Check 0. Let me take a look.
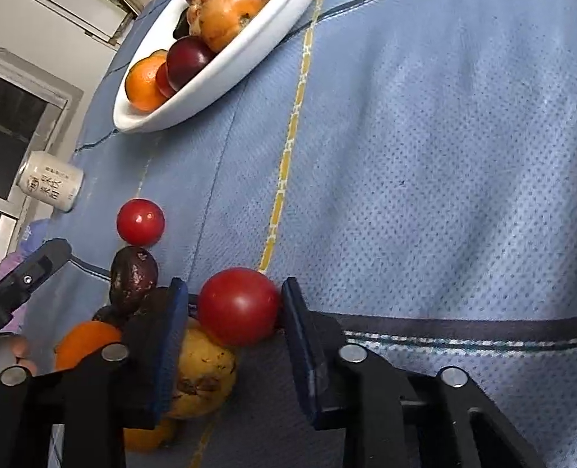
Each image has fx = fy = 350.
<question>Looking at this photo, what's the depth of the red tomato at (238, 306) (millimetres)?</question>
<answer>116 millimetres</answer>
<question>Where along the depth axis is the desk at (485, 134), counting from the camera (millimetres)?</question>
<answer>99 millimetres</answer>
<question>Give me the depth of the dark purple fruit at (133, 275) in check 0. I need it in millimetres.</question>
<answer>182 millimetres</answer>
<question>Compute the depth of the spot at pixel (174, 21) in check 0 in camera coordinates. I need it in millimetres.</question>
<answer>312 millimetres</answer>
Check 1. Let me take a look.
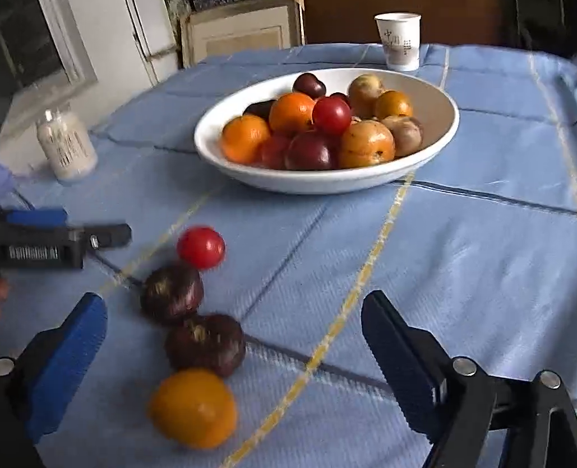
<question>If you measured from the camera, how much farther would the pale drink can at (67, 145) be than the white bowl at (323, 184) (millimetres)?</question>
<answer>119 millimetres</answer>
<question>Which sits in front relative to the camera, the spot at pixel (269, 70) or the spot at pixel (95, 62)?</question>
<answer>The spot at pixel (269, 70)</answer>
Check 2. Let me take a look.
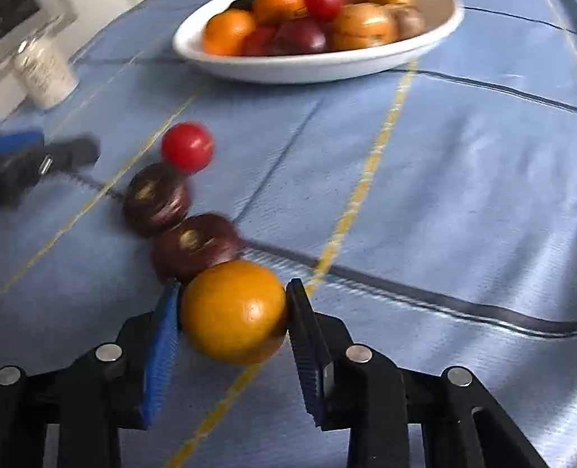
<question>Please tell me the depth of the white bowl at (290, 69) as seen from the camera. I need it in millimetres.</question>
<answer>194 millimetres</answer>
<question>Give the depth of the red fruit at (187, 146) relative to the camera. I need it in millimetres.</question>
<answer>185 millimetres</answer>
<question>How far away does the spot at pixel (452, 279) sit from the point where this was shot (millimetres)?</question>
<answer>136 millimetres</answer>
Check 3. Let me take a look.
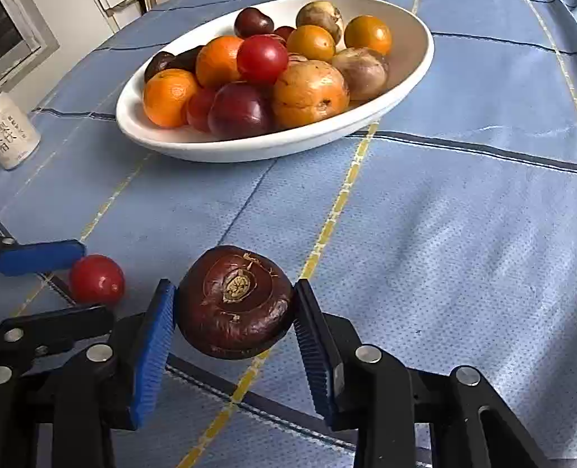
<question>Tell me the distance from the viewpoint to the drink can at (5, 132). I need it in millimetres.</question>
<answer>282 millimetres</answer>
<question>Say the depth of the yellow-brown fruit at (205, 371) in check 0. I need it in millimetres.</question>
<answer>117 millimetres</answer>
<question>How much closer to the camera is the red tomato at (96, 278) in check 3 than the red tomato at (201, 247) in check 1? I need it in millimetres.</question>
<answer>60 millimetres</answer>
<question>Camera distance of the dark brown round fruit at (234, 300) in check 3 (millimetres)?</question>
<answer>111 millimetres</answer>
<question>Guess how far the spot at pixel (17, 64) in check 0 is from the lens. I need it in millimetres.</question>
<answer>995 millimetres</answer>
